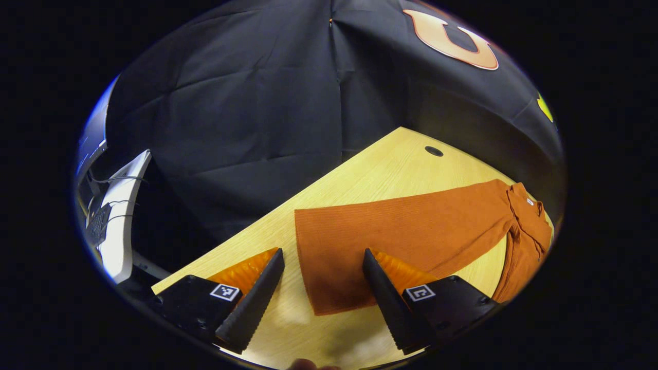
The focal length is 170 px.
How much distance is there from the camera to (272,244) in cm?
15.6

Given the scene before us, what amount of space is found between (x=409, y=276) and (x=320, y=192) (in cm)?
16.6

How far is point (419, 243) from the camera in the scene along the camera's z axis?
157 millimetres

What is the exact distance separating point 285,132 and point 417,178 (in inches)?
16.48

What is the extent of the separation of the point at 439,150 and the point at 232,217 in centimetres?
78.7

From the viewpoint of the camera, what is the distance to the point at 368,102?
491mm

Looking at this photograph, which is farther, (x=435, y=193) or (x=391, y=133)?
(x=391, y=133)

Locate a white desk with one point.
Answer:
[120, 215]

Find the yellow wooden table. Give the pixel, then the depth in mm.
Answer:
[369,169], 281 mm

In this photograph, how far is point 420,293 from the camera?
0.203 feet

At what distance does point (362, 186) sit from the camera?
243 millimetres

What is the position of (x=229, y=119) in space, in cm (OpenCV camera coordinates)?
(-29.8, -23.5, 39.1)

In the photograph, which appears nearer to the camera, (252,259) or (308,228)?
(252,259)

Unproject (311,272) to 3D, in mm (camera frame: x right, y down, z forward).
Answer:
(-15, 88, 133)

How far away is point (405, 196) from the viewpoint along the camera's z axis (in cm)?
22.7

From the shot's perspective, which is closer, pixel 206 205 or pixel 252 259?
pixel 252 259

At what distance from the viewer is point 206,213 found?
524 millimetres

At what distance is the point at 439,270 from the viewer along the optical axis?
124mm

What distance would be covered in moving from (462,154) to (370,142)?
1.139ft
